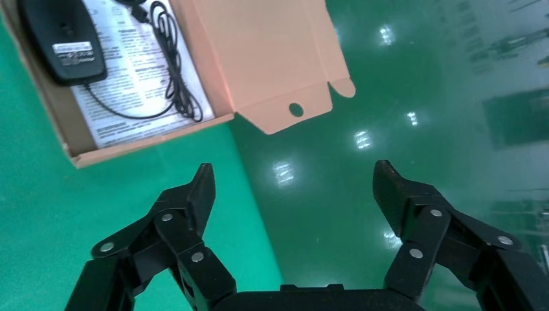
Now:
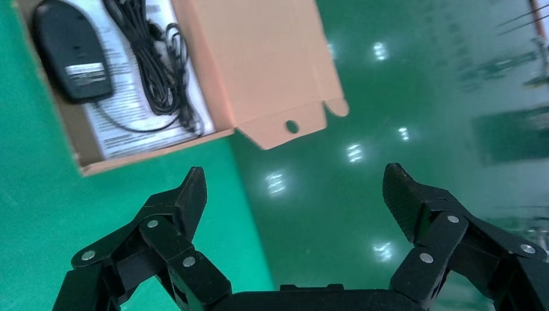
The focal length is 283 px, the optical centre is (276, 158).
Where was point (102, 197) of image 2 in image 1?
[97, 189]
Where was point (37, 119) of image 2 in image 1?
[22, 107]
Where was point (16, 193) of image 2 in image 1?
[3, 187]
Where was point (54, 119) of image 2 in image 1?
[41, 107]
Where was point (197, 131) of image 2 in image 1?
[195, 117]
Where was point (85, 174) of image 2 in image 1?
[77, 165]
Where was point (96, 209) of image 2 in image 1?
[91, 202]
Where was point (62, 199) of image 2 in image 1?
[54, 192]
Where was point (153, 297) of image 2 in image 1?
[156, 293]
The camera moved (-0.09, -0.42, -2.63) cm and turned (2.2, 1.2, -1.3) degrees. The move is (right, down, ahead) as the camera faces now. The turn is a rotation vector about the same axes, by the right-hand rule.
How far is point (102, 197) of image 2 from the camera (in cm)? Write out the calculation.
Same point in image 1: (97, 189)
Lens distortion: small
With the camera's turn undone = (97, 189) rotated by (-2.2, -1.2, 1.3) degrees = (87, 196)
Shift in x = 87 − 102 = -15 px
Pixels from centre = 87 − 276 = -189 px
Depth = (focal length × move right − pixels from centre × move ahead) / shift = (283 × (-0.09) − (-189) × (-2.63)) / (-15) = (-25.47 − 497.07) / (-15) = -522.54 / (-15) = 34.8 cm
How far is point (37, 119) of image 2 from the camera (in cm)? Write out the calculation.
Same point in image 1: (22, 107)
Lens distortion: small
With the camera's turn undone = (22, 107) rotated by (-2.2, -1.2, 1.3) degrees = (14, 111)
Shift in x = 14 − 37 = -23 px
Pixels from centre = 14 − 276 = -262 px
Depth = (focal length × move right − pixels from centre × move ahead) / shift = (283 × (-0.09) − (-262) × (-2.63)) / (-23) = (-25.47 − 689.06) / (-23) = -714.53 / (-23) = 31.1 cm
